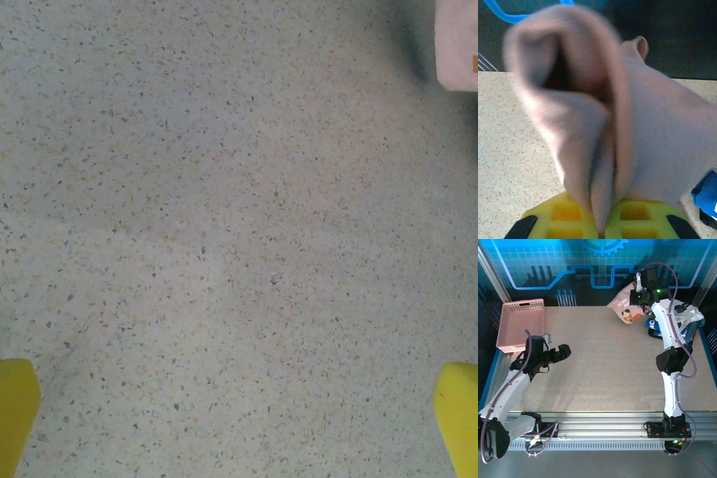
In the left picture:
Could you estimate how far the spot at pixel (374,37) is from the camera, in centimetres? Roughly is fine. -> 45
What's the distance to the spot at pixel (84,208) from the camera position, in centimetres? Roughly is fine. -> 25
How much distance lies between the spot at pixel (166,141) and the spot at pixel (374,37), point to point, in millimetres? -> 306
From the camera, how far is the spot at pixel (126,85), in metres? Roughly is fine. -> 0.28
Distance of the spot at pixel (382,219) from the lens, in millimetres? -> 398
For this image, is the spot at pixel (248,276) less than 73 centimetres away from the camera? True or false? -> true
